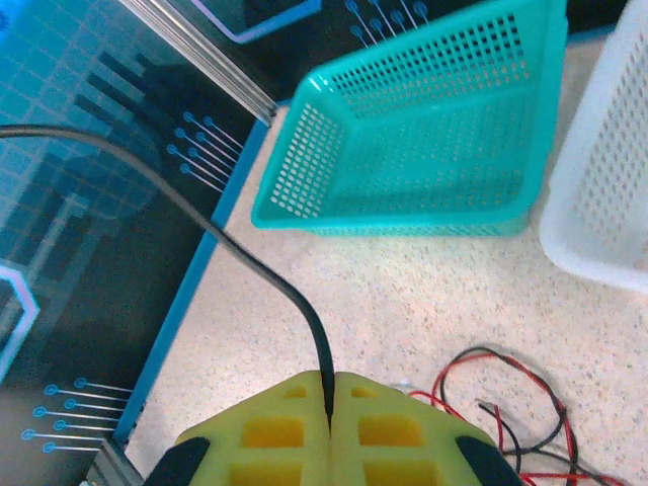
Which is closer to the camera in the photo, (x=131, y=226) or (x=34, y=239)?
(x=34, y=239)

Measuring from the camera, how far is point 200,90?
77.7 cm

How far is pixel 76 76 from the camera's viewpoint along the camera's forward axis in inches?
24.72

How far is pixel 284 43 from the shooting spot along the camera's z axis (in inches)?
26.82

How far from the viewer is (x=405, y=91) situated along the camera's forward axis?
54.2 cm

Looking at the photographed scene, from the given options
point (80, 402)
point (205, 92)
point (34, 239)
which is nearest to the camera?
point (34, 239)

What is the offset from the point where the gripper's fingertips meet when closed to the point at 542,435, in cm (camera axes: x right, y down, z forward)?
(17.6, 12.0, 22.8)

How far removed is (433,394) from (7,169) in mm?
661

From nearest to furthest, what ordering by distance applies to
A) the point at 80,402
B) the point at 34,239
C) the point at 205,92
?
1. the point at 34,239
2. the point at 80,402
3. the point at 205,92

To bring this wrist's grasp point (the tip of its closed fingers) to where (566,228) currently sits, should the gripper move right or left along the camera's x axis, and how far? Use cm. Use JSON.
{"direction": "right", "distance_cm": 17.1}

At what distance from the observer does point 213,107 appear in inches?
31.44

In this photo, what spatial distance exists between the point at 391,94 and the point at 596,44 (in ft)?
0.793

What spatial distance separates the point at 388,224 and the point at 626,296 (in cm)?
20.5

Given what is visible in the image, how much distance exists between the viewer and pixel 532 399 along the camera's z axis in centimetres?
33.6

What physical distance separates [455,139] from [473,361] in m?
0.274

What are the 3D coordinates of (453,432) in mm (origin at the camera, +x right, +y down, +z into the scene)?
(21, 30, 64)

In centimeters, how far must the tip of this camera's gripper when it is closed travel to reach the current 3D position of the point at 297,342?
44.6

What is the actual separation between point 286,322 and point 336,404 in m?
0.490

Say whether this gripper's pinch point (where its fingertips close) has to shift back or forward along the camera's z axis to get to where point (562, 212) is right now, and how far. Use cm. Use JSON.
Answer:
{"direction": "forward", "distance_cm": 18.9}

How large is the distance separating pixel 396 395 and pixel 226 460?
35mm

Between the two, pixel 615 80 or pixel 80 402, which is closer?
pixel 615 80

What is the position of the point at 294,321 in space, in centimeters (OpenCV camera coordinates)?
(-4.3, 10.2, 54.6)

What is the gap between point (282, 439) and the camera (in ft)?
0.237

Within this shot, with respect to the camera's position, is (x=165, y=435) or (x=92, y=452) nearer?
(x=165, y=435)

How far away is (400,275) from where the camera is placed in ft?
1.542

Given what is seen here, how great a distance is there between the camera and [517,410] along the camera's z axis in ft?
1.111

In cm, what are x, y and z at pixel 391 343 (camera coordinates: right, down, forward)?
(7.3, 10.7, 44.0)
